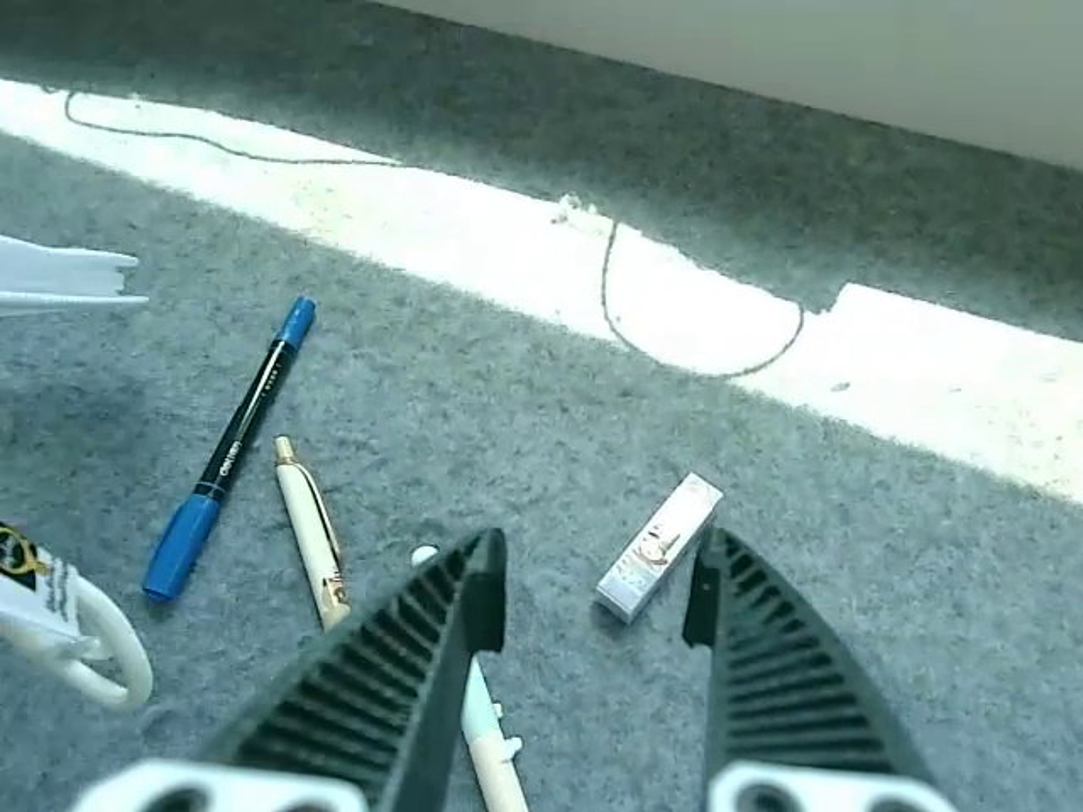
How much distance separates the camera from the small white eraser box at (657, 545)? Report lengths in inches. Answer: 10.9 in
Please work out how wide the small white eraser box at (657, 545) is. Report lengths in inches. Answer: 0.7 in
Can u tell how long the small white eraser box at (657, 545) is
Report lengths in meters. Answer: 0.063 m
